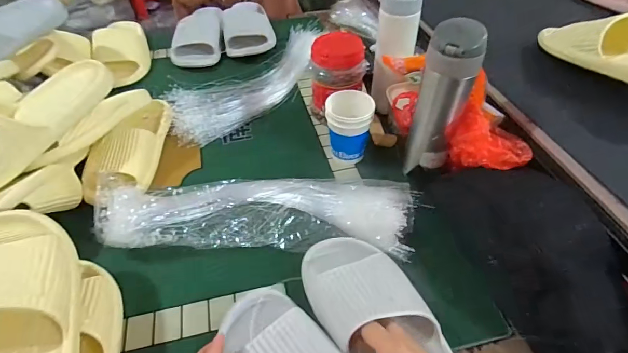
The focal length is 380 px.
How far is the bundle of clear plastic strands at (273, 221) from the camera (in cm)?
49.4
